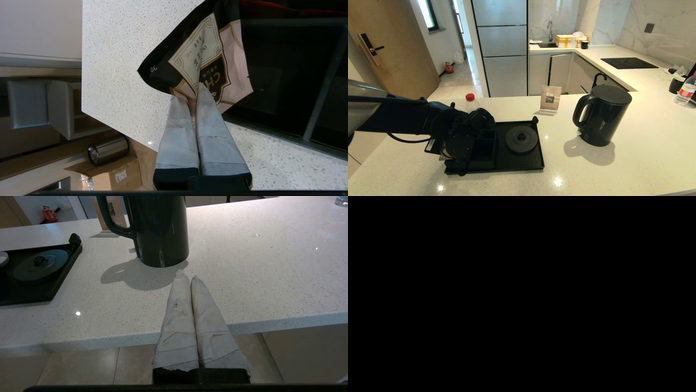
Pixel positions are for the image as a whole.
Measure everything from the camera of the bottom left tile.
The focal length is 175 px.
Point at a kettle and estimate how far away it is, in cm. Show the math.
Location: (160, 229)
Edges: (111, 232), (187, 232)
Span in pixels = 187 - 111 = 76 px
Physical span ≈ 18.0 cm
Distance from the camera = focal length · physical span / span in pixels = 175 · 18.0 / 76 = 41.4 cm
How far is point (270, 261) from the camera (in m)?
0.426
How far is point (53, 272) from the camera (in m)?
0.440
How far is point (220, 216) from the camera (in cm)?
62.5
